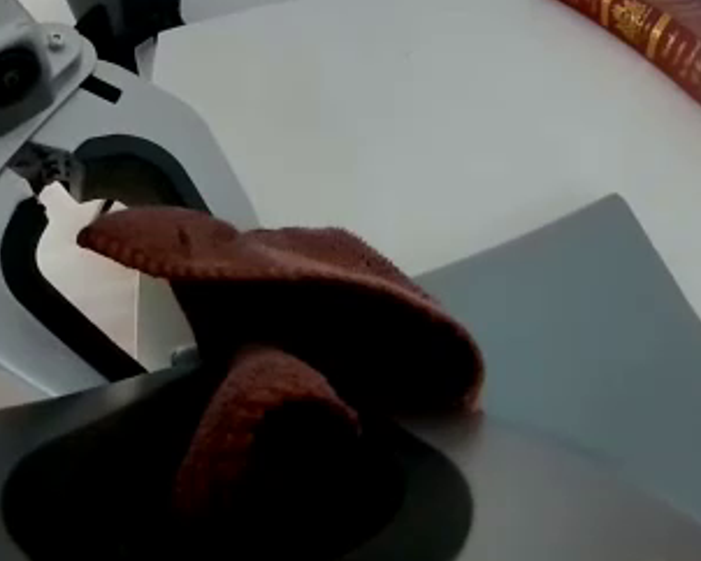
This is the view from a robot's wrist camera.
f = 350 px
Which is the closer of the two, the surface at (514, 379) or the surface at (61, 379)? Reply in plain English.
Looking at the surface at (514, 379) and the surface at (61, 379), the camera sits closer to the surface at (61, 379).
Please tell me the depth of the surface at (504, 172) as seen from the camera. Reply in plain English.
The distance from the camera to the surface at (504, 172) comes out to 191 mm.
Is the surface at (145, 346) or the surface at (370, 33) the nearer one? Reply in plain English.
For the surface at (145, 346) versus the surface at (370, 33), closer to the camera is the surface at (145, 346).
